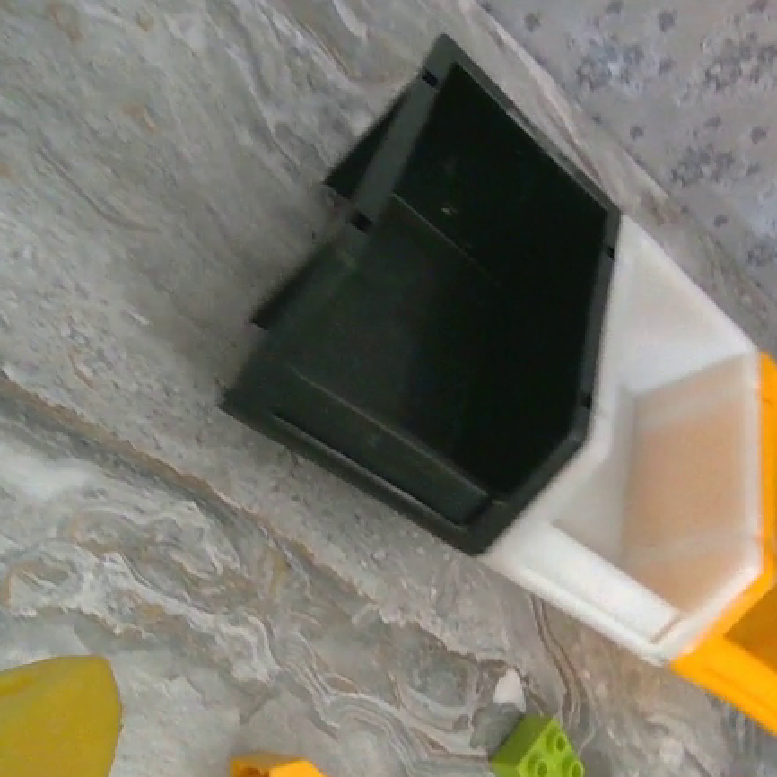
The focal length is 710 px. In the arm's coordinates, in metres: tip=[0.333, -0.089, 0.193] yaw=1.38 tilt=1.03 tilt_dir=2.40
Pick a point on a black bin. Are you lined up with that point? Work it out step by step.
Black bin: at (453, 304)
Where the gripper would land if it went straight down: (83, 698)
Offset right in the picture ≈ 0.140 m
Offset up in the picture ≈ 0.190 m
Picture right, in the arm's axes = (cos(yaw), sin(yaw)) = (cos(1.38), sin(1.38)) = (0.190, 0.982)
Picture up, in the arm's axes = (-sin(yaw), cos(yaw)) = (-0.982, 0.190)
Move = offset right × picture right + offset up × picture up = 0.140 × (0.190, 0.982) + 0.190 × (-0.982, 0.190) = (-0.160, 0.174) m
Goal = tip + move = (0.333, -0.089) + (-0.160, 0.174) = (0.173, 0.085) m
Length of the move = √((-0.160)² + 0.174²) = 0.236 m
Lined up (within 0.02 m)? 0.236 ≥ 0.02, so no
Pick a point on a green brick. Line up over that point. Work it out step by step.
Green brick: at (537, 761)
Where the gripper would land if it went straight down: (83, 698)
Offset right in the picture ≈ 0.185 m
Offset up in the picture ≈ -0.025 m
Picture right, in the arm's axes = (cos(yaw), sin(yaw)) = (cos(1.38), sin(1.38)) = (0.190, 0.982)
Picture up, in the arm's axes = (-sin(yaw), cos(yaw)) = (-0.982, 0.190)
Move = offset right × picture right + offset up × picture up = 0.185 × (0.190, 0.982) + (-0.025) × (-0.982, 0.190) = (0.060, 0.177) m
Goal = tip + move = (0.333, -0.089) + (0.060, 0.177) = (0.393, 0.088) m
Length of the move = √(0.060² + 0.177²) = 0.187 m
Lined up before moving (within 0.02 m)? 0.187 ≥ 0.02, so no
